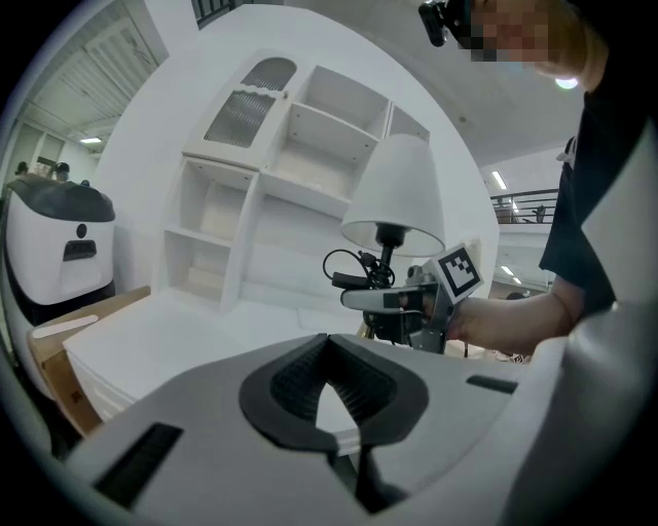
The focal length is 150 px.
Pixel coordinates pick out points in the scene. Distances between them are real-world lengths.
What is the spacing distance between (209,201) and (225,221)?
0.413 feet

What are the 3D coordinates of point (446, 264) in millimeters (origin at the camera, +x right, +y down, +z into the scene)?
(152, 3, 173)

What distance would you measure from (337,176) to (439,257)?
72.5cm

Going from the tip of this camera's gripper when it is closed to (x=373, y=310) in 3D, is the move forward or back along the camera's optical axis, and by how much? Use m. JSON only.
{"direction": "forward", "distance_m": 0.088}

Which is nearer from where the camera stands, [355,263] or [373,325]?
[373,325]

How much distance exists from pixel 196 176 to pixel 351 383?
0.748 meters

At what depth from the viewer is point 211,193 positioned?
0.575 m

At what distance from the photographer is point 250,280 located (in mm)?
687

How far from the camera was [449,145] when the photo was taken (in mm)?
1000

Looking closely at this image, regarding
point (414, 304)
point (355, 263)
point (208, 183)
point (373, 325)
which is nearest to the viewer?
point (414, 304)

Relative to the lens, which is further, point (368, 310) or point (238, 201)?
point (238, 201)

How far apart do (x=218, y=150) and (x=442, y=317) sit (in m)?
0.681

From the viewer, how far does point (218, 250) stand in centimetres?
62.0

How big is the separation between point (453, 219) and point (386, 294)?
52.74 inches

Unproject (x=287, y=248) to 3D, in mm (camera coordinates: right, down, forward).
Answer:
(-199, -69, 725)

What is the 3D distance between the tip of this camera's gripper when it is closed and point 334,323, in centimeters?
62.8

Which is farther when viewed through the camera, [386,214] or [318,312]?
[318,312]

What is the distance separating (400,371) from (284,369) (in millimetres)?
54

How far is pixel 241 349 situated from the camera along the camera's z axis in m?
0.347

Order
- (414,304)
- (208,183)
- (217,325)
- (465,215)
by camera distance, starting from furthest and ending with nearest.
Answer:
(465,215)
(208,183)
(217,325)
(414,304)

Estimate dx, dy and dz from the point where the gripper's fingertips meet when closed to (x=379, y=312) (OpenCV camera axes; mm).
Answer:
(59, 14, 85)

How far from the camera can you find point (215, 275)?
2.028 feet

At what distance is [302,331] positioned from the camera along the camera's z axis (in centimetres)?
54.8

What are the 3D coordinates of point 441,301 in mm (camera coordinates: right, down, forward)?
(140, 49, 166)

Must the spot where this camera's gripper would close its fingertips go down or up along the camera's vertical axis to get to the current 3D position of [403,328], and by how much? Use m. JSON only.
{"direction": "down", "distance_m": 0.047}

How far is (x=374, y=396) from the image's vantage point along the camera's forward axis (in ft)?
0.204

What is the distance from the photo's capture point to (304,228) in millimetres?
739
